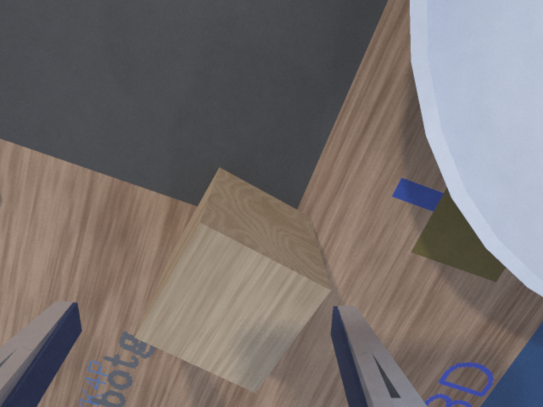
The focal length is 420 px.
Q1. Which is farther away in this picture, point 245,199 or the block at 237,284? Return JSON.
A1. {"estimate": "point 245,199"}

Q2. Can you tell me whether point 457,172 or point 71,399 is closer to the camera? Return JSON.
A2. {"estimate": "point 457,172"}

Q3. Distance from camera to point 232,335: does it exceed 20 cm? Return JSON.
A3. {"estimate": false}

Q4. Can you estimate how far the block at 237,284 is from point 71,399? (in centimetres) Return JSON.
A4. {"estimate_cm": 11.2}

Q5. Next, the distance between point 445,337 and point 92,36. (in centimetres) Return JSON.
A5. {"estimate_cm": 15.0}

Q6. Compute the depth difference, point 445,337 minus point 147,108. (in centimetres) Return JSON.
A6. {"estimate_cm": 3.0}

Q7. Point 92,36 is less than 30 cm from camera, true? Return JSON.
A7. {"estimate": true}

